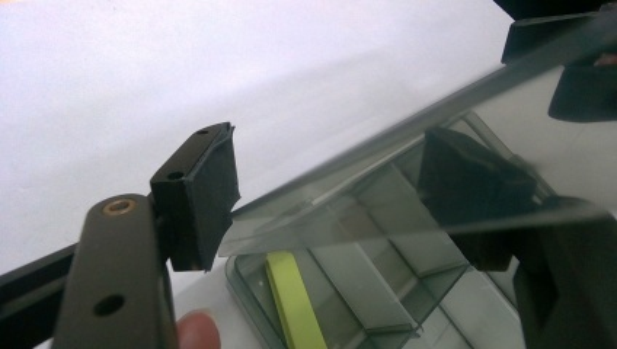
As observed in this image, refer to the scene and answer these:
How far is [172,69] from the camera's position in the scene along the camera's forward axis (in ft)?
0.661

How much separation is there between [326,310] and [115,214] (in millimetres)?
120

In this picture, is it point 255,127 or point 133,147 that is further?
point 255,127

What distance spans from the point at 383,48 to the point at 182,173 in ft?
0.893

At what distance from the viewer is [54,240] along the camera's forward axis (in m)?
0.135

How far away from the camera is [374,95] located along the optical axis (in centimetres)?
25.8

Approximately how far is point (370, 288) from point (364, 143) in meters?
0.109

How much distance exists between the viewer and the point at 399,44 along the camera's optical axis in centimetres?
31.2

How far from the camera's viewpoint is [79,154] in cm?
15.6

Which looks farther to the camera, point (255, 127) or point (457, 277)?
point (255, 127)

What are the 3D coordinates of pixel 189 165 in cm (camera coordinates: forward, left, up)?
(7.8, 2.9, 0.2)

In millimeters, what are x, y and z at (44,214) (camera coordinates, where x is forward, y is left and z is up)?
(138, 117, -18)

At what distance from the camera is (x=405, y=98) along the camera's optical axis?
0.271 metres

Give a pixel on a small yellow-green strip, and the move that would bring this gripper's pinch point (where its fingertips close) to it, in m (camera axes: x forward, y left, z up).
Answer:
[294,306], offset (0.030, 0.011, -0.062)

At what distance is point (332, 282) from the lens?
0.165 meters

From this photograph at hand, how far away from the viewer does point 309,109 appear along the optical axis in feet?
0.739

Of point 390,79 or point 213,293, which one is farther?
point 390,79
